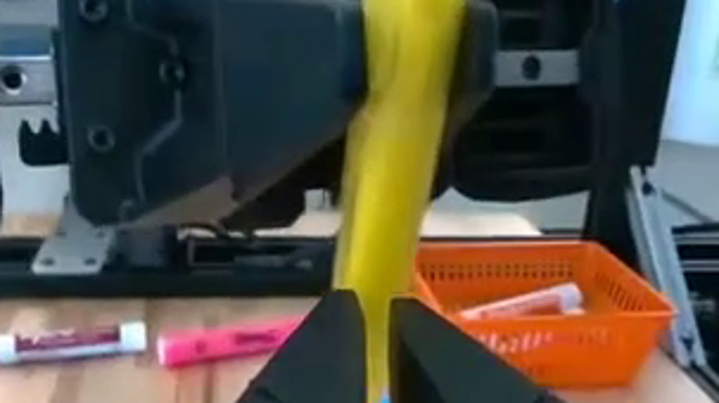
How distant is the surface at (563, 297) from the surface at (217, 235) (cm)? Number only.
26.2

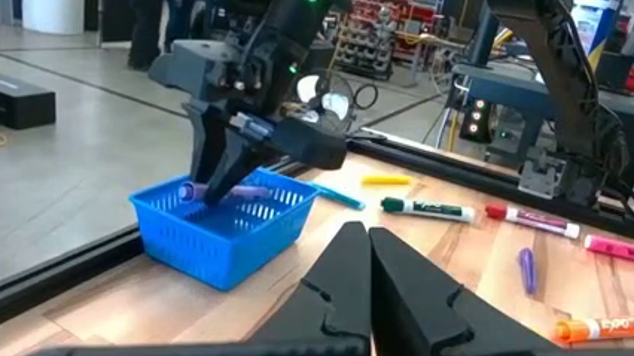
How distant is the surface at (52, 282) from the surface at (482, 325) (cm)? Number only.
32.0

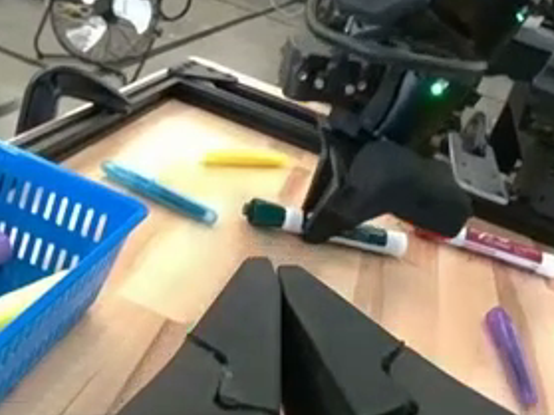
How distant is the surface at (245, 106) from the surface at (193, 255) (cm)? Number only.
26.2

